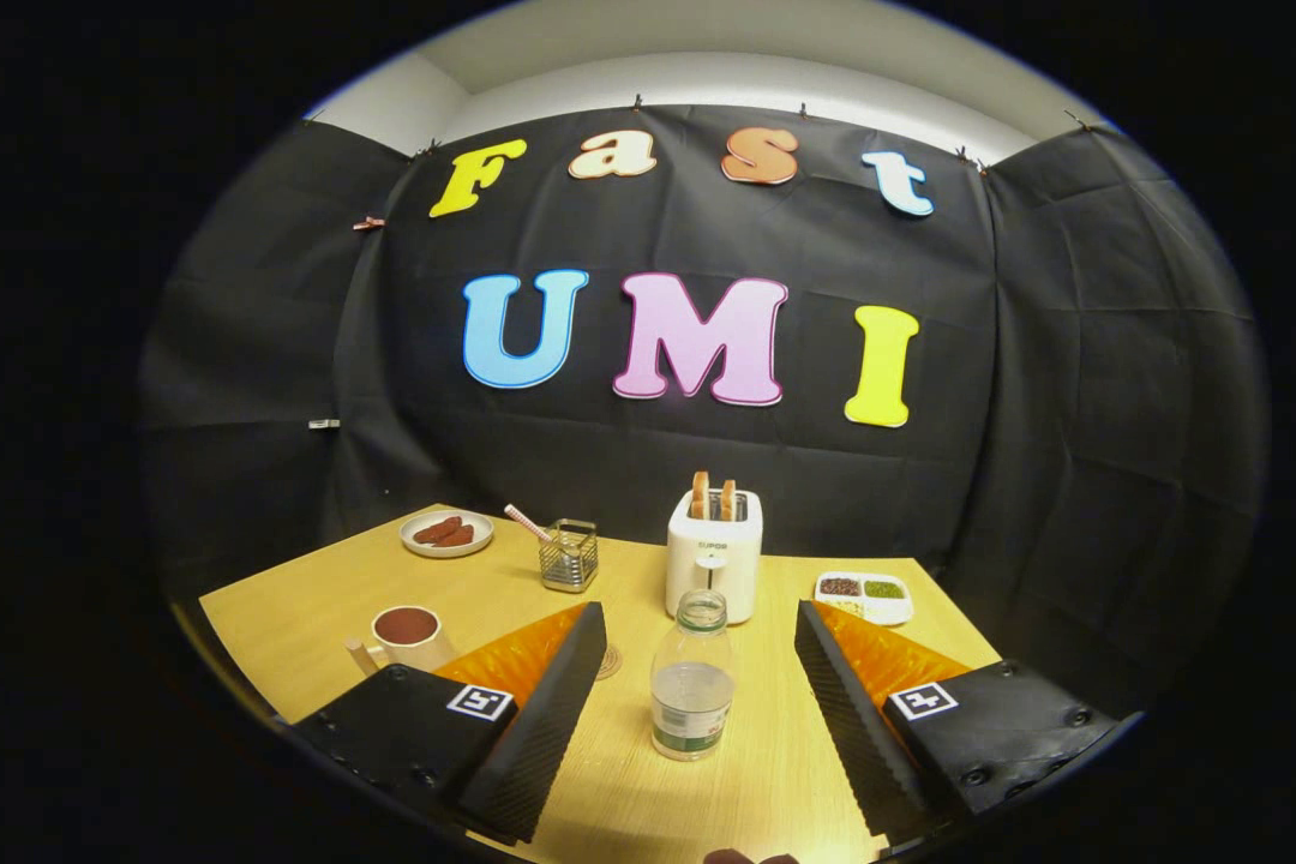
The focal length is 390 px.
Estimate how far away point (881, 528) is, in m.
0.830
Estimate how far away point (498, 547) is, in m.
0.655
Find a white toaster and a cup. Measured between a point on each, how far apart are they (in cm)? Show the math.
White toaster: at (714, 547), depth ≈ 45.9 cm
Cup: at (415, 646), depth ≈ 22.7 cm
Offset in the image plane ≈ 26.9 cm
Depth offset = 45.9 - 22.7 = 23.2 cm
Straight-line distance = √(offset in the image plane² + depth offset²) = √(26.9² + 23.2²) = 35.5 cm
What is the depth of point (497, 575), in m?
0.551
